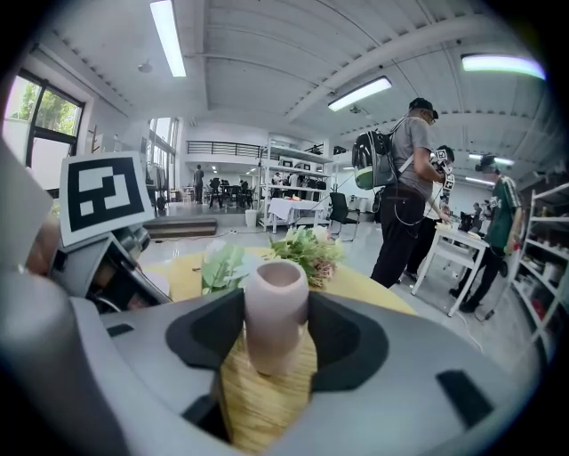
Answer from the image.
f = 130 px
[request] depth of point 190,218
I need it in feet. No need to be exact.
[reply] Depth: 9 ft.
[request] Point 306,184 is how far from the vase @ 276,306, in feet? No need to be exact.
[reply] The distance is about 11 ft.
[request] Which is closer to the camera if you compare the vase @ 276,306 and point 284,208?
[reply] the vase @ 276,306
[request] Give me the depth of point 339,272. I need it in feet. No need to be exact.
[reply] Roughly 1 ft.
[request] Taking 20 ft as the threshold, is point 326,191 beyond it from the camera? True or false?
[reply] false
